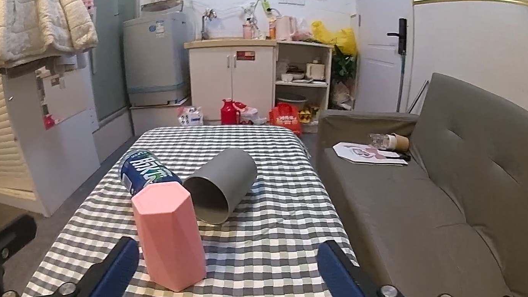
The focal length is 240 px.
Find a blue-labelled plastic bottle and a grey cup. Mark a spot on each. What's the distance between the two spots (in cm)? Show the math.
Blue-labelled plastic bottle: at (147, 172), depth ≈ 29.5 cm
Grey cup: at (224, 183), depth ≈ 27.7 cm
Offset in the image plane ≈ 10.1 cm
Depth offset = 29.5 - 27.7 = 1.8 cm
Total distance = √(offset in the image plane² + depth offset²) = √(10.1² + 1.8²) = 10.3 cm
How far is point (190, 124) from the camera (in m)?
1.91
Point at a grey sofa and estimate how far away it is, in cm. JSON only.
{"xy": [421, 193], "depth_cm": 66.4}
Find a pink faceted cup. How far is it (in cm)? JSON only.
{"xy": [170, 235], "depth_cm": 18.7}
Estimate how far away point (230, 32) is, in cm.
197.5
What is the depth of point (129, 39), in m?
1.64
